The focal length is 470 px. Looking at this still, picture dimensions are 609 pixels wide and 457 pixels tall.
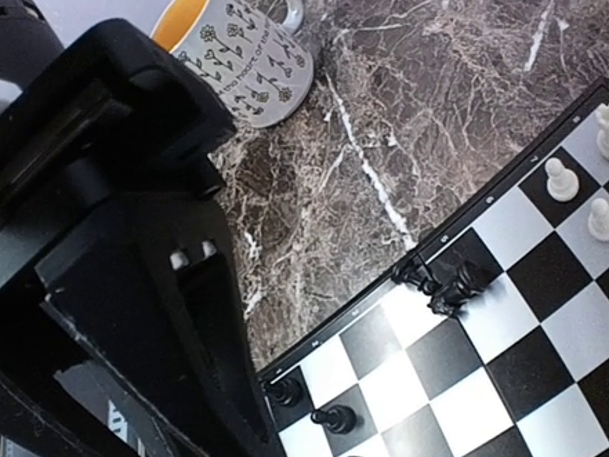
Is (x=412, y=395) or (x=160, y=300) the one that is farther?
(x=412, y=395)

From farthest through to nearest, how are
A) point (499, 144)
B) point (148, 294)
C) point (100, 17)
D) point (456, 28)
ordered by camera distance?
1. point (100, 17)
2. point (456, 28)
3. point (499, 144)
4. point (148, 294)

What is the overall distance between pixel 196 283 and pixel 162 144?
0.043 m

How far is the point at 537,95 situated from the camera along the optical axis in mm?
250

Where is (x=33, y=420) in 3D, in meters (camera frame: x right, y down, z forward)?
(-0.057, 0.040, 0.083)

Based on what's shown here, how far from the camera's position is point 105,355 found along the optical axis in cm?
7.8

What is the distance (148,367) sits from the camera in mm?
80

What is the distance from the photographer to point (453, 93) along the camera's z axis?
11.51 inches

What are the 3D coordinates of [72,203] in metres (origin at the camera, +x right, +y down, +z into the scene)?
(-0.038, -0.005, 0.071)

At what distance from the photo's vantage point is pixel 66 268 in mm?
71

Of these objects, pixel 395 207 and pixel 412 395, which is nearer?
pixel 412 395

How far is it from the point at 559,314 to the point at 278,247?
0.210m

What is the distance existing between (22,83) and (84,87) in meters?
0.027

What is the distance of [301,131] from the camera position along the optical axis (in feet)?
1.249

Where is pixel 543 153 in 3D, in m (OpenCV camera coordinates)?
(0.122, -0.039, 0.220)

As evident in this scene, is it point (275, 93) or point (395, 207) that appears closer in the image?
point (395, 207)

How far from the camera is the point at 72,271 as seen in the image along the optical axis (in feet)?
0.234

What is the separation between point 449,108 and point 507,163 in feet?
0.235

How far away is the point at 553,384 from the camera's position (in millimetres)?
179

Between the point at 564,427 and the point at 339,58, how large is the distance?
0.319 metres

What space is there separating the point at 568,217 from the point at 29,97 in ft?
0.711

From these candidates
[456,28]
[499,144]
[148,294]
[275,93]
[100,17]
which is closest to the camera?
[148,294]

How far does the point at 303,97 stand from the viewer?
1.268 feet
